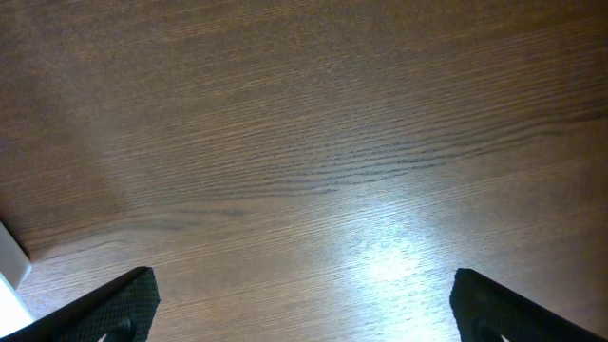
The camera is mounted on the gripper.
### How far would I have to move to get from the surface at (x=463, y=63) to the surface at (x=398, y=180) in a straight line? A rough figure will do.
It comes to 97 mm.

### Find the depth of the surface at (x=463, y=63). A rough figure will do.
Depth: 219 mm.

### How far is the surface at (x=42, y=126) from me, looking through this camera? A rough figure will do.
I'd say 212 mm.

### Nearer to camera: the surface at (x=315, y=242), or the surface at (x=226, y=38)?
The surface at (x=226, y=38) is in front.

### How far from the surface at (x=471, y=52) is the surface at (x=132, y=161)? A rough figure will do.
I get 257 mm.

